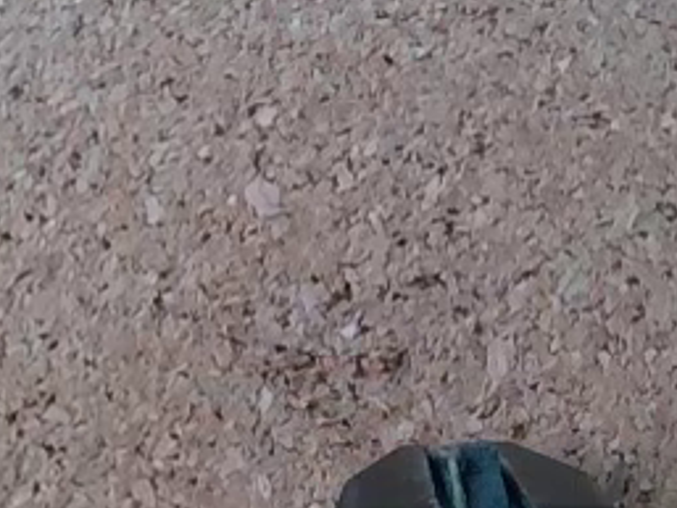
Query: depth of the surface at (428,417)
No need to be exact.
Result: 11 centimetres or so.
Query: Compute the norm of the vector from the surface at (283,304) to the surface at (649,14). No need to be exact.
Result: roughly 6 centimetres
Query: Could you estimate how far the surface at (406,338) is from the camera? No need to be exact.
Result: Maybe 11 centimetres.
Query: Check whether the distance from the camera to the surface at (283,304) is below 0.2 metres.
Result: yes
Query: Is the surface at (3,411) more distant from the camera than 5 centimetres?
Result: yes
